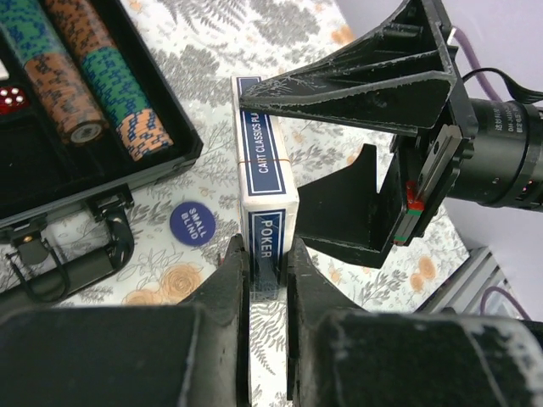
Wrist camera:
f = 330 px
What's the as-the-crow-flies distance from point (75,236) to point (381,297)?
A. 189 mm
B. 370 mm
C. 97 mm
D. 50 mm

B

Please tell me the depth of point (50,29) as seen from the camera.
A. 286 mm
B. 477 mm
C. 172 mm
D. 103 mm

A

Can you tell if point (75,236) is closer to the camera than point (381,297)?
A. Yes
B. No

A

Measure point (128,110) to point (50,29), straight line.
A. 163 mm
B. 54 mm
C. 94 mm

C

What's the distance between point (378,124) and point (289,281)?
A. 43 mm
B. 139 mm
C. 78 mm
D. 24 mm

C

